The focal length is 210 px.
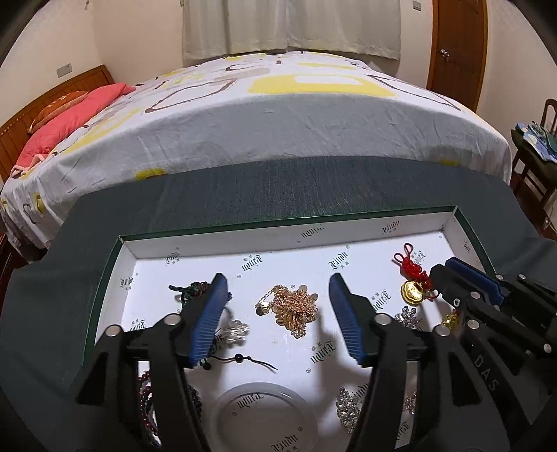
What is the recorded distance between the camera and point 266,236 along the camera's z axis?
0.557 ft

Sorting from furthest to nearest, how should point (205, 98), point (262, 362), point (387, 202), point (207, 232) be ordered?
point (205, 98)
point (387, 202)
point (207, 232)
point (262, 362)

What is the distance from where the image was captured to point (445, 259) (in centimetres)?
15.9

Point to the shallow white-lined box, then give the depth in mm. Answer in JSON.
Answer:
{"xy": [449, 223], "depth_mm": 167}

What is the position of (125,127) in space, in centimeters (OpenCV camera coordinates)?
(-31.8, -20.1, 32.6)

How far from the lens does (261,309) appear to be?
14.9cm

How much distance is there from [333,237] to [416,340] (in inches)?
4.63

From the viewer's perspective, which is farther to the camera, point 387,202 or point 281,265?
point 387,202

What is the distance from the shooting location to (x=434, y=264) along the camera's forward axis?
0.516ft

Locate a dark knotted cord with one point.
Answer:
(190, 290)

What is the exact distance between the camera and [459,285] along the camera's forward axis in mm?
96

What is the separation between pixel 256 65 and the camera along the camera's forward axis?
64.6cm

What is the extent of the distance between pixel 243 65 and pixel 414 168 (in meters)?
0.80

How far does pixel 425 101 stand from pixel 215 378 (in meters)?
0.50

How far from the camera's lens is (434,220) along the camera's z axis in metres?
0.17

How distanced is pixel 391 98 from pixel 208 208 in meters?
0.32

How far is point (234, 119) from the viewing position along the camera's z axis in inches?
11.58

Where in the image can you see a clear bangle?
(265, 414)

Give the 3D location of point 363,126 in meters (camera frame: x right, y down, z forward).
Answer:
(0.131, -0.153, 0.290)

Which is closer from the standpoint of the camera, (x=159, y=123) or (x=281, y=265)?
(x=281, y=265)
